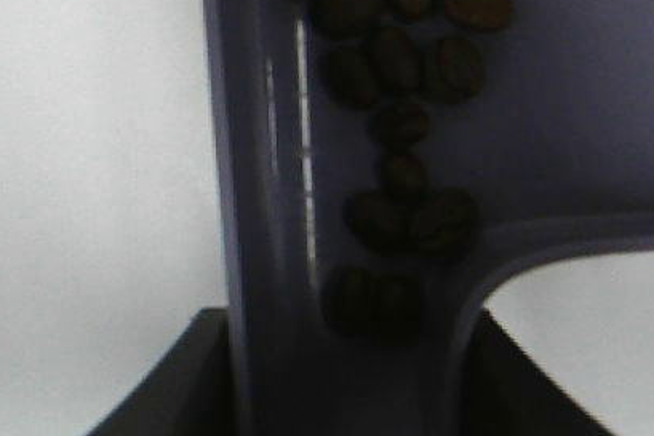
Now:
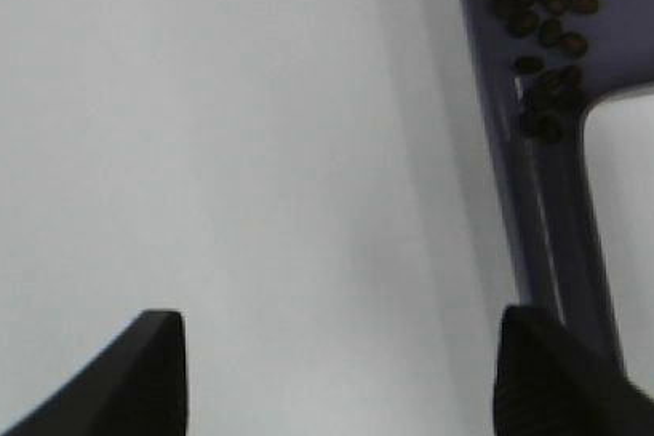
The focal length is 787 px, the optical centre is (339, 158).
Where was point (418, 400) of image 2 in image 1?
out of view
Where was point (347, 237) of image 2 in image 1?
hidden
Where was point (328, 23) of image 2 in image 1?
out of view
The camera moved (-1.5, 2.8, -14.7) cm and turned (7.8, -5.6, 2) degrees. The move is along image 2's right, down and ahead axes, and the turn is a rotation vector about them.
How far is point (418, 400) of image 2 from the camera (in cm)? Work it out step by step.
In image 1: out of view, so can't triangulate
Depth: about 29.2 cm
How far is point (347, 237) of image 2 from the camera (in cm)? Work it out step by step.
In image 1: hidden, so can't triangulate
Depth: about 29.9 cm
